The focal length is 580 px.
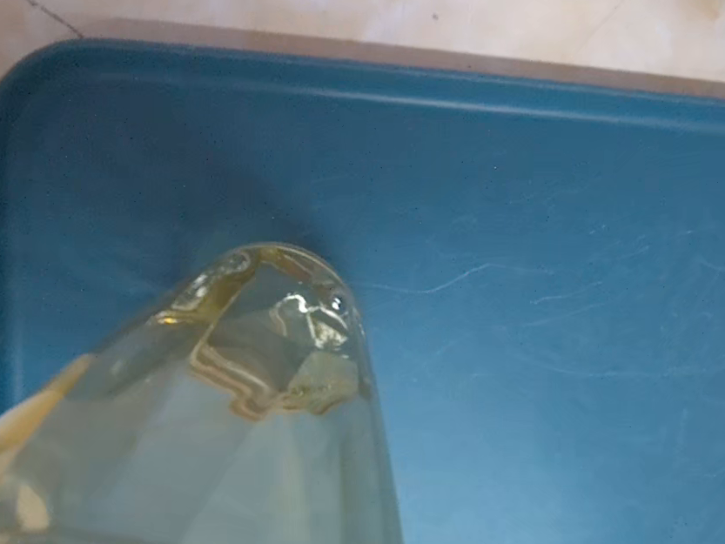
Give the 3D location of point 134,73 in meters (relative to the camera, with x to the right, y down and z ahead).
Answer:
(-0.074, -0.061, 0.200)

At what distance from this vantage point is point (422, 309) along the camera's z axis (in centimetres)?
22.1

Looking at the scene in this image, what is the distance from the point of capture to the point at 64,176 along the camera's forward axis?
19.9cm

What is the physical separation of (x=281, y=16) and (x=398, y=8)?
0.140 feet

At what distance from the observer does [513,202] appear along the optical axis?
0.22 m

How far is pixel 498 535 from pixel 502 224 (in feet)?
0.38

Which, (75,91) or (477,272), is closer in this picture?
(75,91)

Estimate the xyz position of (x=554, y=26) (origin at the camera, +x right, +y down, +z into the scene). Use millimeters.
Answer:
(76, -90, 226)

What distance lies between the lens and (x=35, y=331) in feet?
0.66

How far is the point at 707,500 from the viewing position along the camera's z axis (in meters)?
0.24

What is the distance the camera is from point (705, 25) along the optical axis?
9.29 inches

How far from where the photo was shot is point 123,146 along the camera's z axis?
20.2 cm

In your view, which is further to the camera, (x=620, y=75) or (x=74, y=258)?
(x=620, y=75)

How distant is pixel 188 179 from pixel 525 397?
147 mm

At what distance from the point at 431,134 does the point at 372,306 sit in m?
0.06

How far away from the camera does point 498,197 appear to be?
0.22 metres

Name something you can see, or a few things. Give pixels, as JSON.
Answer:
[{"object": "amber glass", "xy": [191, 467]}]
